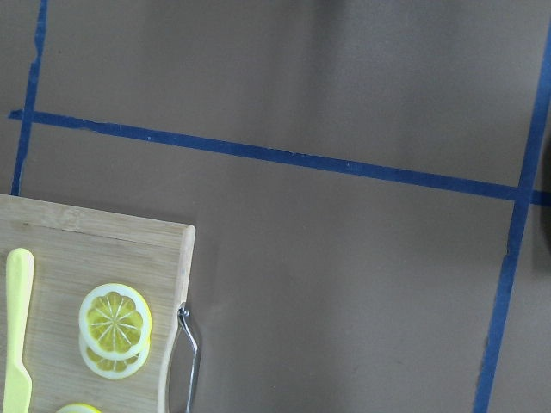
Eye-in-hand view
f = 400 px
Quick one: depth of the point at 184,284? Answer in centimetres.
31.4
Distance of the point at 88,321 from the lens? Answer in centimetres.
30.9
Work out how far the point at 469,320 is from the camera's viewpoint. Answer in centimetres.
29.2
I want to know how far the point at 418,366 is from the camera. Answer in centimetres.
29.8
